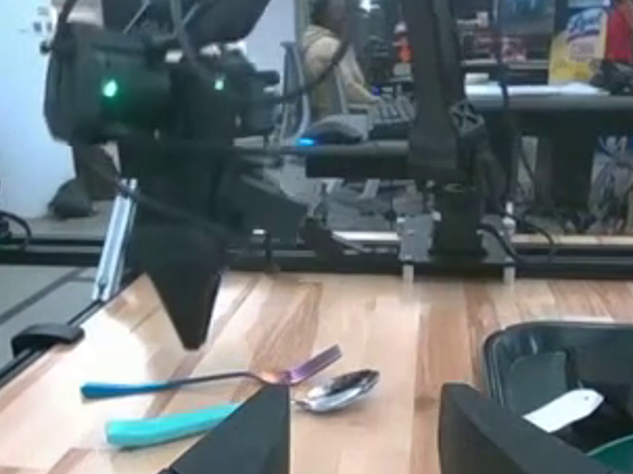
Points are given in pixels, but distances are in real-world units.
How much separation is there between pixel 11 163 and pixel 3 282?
3.766 feet

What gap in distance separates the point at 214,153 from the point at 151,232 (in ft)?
0.281

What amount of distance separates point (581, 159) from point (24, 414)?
1114mm

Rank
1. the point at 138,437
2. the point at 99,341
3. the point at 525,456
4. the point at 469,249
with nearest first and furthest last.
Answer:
the point at 525,456 < the point at 138,437 < the point at 99,341 < the point at 469,249

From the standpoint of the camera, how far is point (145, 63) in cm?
44.5

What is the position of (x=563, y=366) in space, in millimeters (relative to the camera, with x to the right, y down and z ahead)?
(194, 102, 534)

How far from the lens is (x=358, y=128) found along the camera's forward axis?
1387 millimetres

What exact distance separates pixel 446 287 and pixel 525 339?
16.7 cm

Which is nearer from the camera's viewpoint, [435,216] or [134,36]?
[134,36]

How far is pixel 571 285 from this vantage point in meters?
0.720

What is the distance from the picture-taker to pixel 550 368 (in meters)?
0.531

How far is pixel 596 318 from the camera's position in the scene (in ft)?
2.074

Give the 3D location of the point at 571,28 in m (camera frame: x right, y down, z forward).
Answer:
(0.536, -0.436, 1.480)

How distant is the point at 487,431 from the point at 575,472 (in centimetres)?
1.4

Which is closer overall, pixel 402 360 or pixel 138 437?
pixel 138 437

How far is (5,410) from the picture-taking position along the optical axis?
0.482 metres

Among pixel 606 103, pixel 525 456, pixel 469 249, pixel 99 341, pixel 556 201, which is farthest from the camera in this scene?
pixel 556 201

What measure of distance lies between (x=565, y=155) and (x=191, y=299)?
1001 millimetres

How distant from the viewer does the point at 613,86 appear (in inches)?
51.02

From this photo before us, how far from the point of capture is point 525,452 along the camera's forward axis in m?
0.079

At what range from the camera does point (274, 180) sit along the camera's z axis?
495mm

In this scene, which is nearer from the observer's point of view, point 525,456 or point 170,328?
point 525,456

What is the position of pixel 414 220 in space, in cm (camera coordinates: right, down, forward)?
(11.1, -1.8, 78.0)
